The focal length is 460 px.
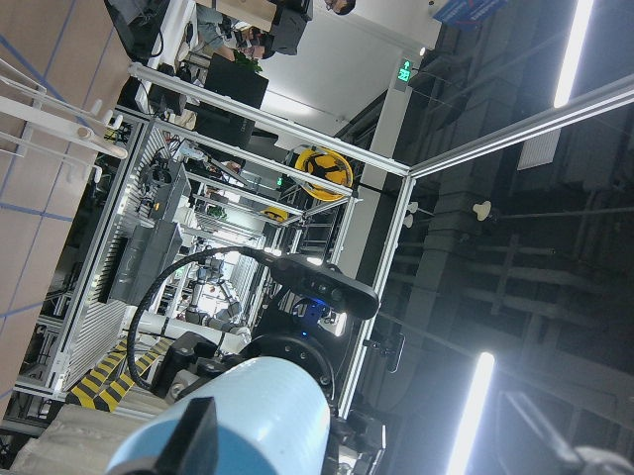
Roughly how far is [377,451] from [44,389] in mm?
1743

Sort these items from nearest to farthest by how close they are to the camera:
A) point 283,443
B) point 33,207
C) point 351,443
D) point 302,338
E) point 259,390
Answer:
point 283,443
point 259,390
point 351,443
point 302,338
point 33,207

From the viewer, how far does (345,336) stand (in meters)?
0.34

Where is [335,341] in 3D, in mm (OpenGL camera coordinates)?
(10, -76, -329)

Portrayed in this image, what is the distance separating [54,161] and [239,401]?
1.04 meters

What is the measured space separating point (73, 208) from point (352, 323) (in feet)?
3.63

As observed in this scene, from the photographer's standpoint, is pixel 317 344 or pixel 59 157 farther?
pixel 59 157

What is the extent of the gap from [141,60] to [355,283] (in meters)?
1.34

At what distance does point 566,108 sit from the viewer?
0.85 meters

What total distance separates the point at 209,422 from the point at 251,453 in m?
0.01

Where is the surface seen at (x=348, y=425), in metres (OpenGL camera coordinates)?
(0.016, -0.111, -0.269)

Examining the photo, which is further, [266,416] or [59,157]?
[59,157]

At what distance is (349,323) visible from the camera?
0.35 meters

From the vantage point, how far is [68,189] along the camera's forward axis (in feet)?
3.72

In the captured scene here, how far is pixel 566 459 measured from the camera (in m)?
0.11

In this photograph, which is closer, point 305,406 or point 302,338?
point 305,406

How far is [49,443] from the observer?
5.993ft

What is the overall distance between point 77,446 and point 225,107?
1472 millimetres

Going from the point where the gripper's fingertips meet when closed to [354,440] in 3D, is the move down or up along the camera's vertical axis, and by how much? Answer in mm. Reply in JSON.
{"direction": "down", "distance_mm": 53}

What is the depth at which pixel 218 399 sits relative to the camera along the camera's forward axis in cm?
15.4

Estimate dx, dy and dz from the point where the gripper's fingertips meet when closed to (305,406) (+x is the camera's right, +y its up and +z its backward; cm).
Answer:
(-1.8, -0.6, -1.4)

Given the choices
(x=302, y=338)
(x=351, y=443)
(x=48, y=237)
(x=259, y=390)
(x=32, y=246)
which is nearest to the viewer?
(x=259, y=390)

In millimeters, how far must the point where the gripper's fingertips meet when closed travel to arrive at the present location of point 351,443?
92

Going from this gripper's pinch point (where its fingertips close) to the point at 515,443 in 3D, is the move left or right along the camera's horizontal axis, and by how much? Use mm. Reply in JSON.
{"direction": "right", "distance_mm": 45}

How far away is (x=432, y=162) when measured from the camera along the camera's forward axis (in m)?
1.35

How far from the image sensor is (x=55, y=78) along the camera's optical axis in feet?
2.89

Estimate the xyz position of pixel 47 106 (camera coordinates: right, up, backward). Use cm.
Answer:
(-52.8, 25.1, -87.9)
